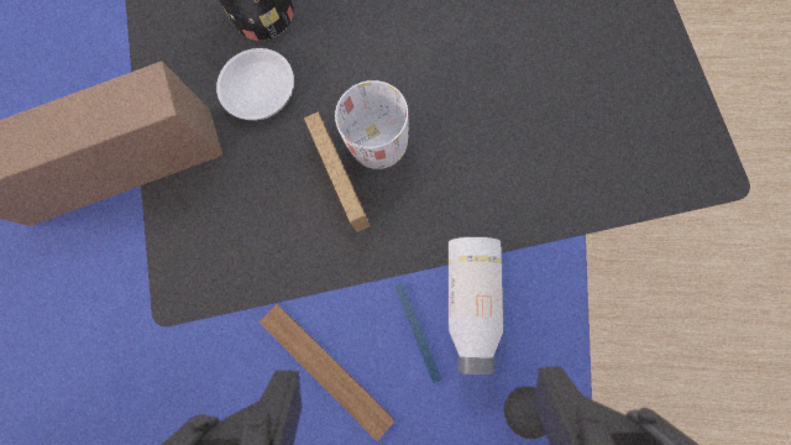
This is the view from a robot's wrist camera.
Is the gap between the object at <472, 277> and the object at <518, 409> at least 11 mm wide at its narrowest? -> yes
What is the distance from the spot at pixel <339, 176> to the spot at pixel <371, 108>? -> around 85 mm
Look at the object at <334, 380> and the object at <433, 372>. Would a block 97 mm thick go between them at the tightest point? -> no
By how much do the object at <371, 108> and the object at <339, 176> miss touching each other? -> around 10 mm
